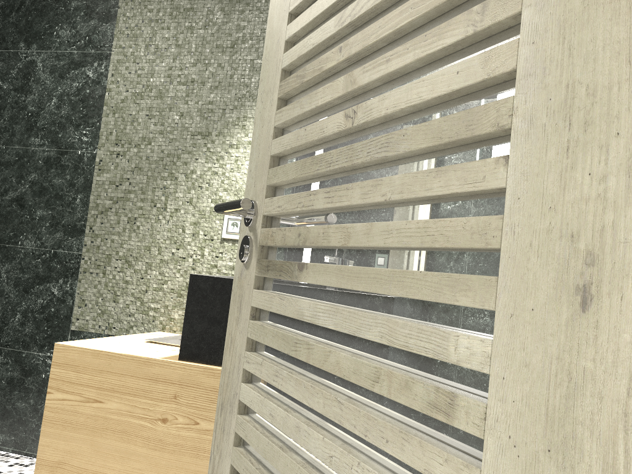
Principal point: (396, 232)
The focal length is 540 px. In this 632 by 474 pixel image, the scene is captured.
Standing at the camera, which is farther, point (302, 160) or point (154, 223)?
point (154, 223)

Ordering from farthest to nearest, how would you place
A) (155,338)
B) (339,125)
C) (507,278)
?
(155,338), (339,125), (507,278)

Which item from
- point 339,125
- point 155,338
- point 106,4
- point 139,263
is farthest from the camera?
point 106,4

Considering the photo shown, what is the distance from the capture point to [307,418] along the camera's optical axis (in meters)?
0.91

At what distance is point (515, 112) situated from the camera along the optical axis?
22.7 inches

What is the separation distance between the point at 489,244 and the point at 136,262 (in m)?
2.64

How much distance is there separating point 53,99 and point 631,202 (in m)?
3.40

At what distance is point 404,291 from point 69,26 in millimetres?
3238

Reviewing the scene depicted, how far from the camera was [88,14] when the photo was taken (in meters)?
3.02

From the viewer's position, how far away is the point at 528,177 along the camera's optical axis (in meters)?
0.55

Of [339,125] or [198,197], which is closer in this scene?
[339,125]

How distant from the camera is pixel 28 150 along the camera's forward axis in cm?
301

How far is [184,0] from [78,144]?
97cm

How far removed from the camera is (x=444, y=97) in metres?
0.70

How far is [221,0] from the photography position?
2851 mm

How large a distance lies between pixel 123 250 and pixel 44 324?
0.60 metres

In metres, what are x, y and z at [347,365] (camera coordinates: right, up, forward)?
(-0.07, -0.19, 0.79)

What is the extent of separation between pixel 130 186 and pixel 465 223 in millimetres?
2684

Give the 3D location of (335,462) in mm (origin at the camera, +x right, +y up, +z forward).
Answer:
(-89, -333, 781)

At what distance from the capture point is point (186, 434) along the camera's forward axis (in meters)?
1.93

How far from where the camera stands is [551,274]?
0.51 m

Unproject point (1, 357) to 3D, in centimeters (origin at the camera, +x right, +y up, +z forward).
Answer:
(-212, -67, 290)

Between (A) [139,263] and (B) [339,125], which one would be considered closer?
(B) [339,125]
